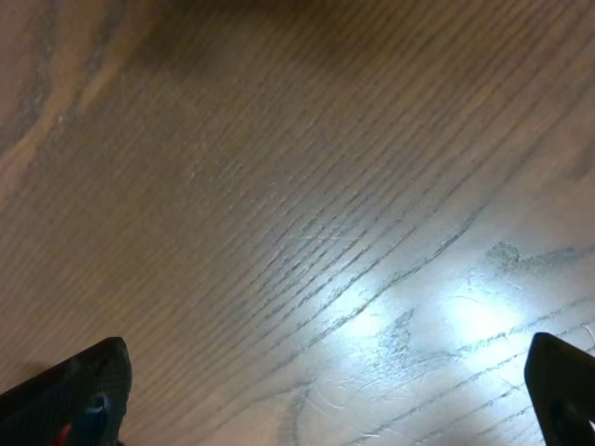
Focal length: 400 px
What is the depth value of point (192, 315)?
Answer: 22.0 cm.
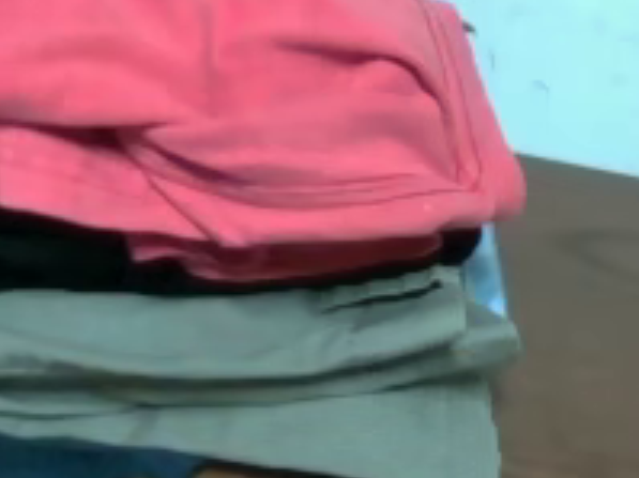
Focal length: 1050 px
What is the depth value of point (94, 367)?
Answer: 33.3 cm.
